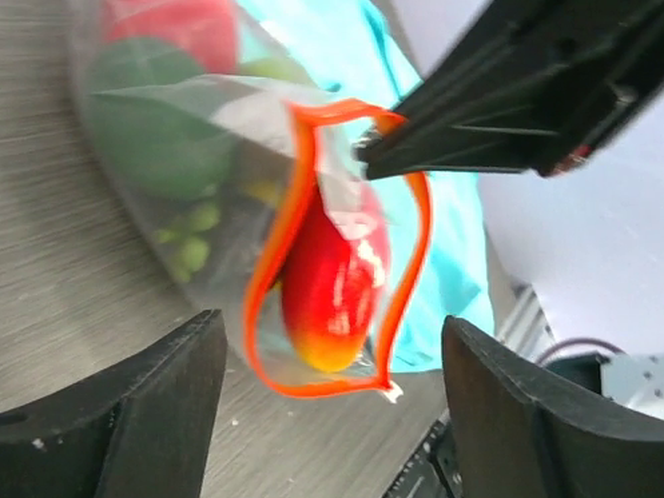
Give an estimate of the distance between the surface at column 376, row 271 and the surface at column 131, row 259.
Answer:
About 5.8 inches.
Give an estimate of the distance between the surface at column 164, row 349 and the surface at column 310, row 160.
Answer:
About 3.7 inches.
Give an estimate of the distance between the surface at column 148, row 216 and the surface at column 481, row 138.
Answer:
About 7.4 inches.
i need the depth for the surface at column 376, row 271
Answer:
About 11.9 inches.
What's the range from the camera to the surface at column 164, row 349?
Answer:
About 4.4 inches.
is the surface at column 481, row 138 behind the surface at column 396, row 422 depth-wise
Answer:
Nope.
